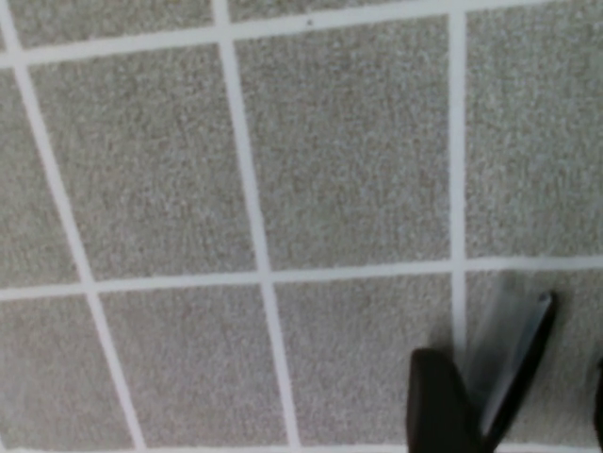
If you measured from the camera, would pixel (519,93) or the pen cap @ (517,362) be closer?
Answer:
Pixel (519,93) is closer.
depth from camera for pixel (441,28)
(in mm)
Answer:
91 millimeters or so.
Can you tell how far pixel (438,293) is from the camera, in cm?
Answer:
Pixel (438,293) sits about 11.2 centimeters away.
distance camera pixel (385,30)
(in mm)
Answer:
I'd estimate 92 millimeters.
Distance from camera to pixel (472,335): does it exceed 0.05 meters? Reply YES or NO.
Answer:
YES
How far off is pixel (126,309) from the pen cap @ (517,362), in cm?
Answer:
About 8.1 centimeters.
